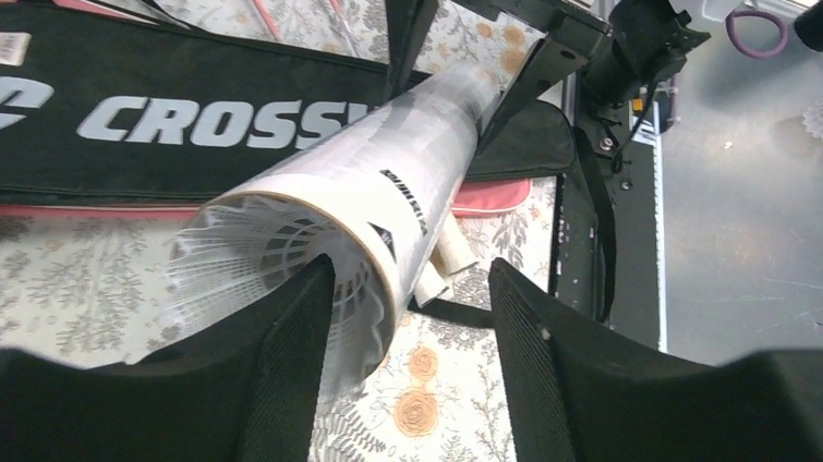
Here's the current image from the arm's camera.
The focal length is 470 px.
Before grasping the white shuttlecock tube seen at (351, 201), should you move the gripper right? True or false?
false
